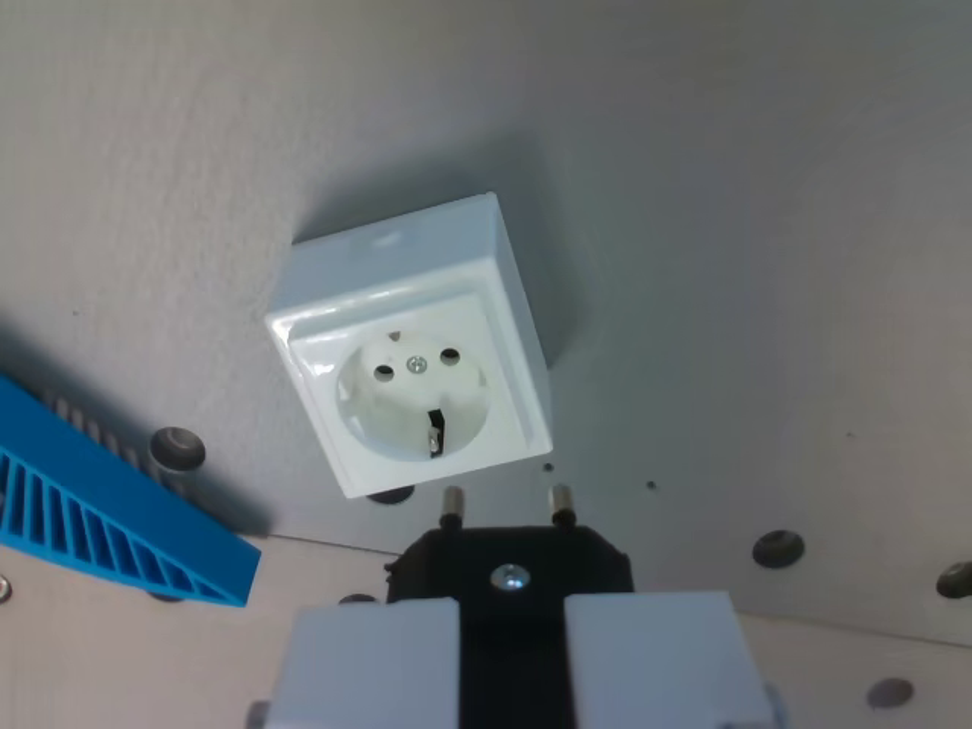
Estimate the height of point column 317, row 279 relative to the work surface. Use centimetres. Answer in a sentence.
It's 3.0 centimetres up.
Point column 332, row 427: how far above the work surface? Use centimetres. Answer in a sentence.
It's 4.9 centimetres up.
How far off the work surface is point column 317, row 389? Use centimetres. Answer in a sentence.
Its height is 4.8 centimetres.
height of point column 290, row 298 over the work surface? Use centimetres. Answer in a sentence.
Its height is 3.8 centimetres.
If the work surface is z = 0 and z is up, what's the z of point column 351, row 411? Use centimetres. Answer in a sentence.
Its height is 4.6 centimetres.
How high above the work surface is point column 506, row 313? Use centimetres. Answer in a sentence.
Its height is 4.6 centimetres.
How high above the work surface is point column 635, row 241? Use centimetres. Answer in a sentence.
It's 0.0 centimetres up.
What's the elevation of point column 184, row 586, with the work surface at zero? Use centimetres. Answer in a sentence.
Its height is 3.1 centimetres.
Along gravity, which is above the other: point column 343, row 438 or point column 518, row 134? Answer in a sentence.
Point column 343, row 438 is higher.
